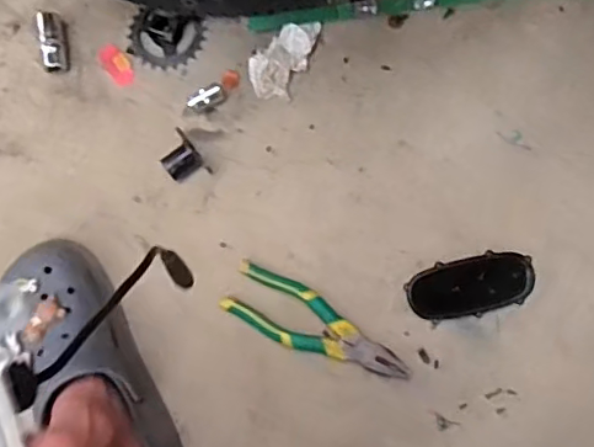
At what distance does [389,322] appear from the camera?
719 millimetres

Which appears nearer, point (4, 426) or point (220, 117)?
point (4, 426)

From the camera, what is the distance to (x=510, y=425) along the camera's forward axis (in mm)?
698

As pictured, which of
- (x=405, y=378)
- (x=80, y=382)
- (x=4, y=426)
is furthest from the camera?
(x=405, y=378)

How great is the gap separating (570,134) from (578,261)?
0.14 metres

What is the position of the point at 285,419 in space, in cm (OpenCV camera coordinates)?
(-1.0, 19.3, 70.5)

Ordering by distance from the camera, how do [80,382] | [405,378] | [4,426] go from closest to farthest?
[4,426] → [80,382] → [405,378]

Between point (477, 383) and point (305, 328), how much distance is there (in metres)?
0.18

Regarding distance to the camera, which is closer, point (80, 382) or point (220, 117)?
point (80, 382)

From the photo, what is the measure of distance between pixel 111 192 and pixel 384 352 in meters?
0.34

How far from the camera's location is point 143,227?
2.434ft

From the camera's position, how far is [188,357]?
721mm

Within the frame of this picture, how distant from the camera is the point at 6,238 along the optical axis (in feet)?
2.45

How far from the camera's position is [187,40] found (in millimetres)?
767

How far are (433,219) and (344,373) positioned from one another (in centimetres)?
18.3

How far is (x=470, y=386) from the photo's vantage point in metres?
0.71

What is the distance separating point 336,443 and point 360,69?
395 millimetres

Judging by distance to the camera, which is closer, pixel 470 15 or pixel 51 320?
pixel 51 320

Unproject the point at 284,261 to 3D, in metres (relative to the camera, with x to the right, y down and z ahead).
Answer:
(-0.012, 0.039, 0.735)

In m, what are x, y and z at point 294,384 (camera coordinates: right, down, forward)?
(-0.002, 0.160, 0.707)

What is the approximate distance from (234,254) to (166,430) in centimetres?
18.4

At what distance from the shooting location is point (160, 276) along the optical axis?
72.0cm

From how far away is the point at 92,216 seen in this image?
0.75m
